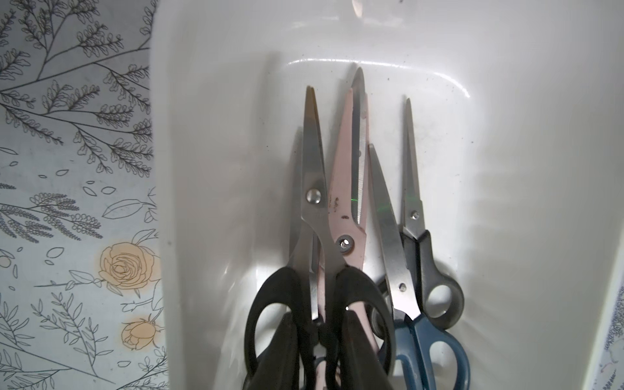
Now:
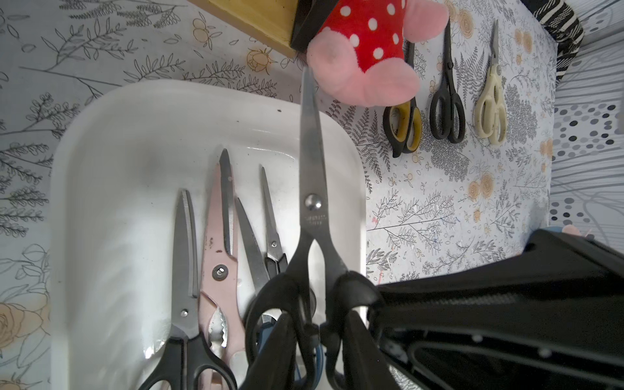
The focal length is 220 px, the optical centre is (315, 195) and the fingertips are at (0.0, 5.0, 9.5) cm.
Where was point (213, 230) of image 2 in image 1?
[339, 188]
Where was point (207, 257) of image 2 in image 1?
[330, 222]
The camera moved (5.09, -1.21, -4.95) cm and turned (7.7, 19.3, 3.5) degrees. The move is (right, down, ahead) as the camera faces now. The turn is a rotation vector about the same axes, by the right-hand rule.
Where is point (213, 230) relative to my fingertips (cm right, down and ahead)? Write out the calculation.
Match in image 1: (339, 188)
Lens distortion: small
Without the rotation = (339, 188) rotated by (-7.7, -19.3, -3.5) degrees = (264, 219)
Shift in x = 264 - 213 = 51 px
Pixels from centre = 264 - 315 = -51 px
Depth = (focal length * move right - pixels from centre * move ahead) / shift = (220 * 5.09 - (-51) * (-4.95)) / 51 = (1119.8 - 252.45) / 51 = 867.35 / 51 = 17.0 cm
Right of the camera ≈ -7.9 cm
Down from the camera ≈ 2.5 cm
Offset = (right, down, depth) - fingertips = (-7.9, 2.5, 17.0) - (0.0, 5.0, 9.5) = (-7.9, -2.5, 7.5) cm
Between the fingers? no
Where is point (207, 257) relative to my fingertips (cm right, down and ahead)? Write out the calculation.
Match in image 1: (330, 222)
Lens distortion: small
Without the rotation = (330, 222) rotated by (-7.7, -19.3, -3.5) degrees = (256, 256)
Shift in x = 256 - 207 = 49 px
Pixels from centre = 256 - 315 = -59 px
Depth = (focal length * move right - pixels from centre * move ahead) / shift = (220 * 5.09 - (-59) * (-4.95)) / 49 = (1119.8 - 292.05) / 49 = 827.75 / 49 = 16.9 cm
Right of the camera ≈ -8.4 cm
Down from the camera ≈ 4.4 cm
Offset = (right, down, depth) - fingertips = (-8.4, 4.4, 16.9) - (0.0, 5.0, 9.5) = (-8.4, -0.6, 7.4) cm
Between the fingers? no
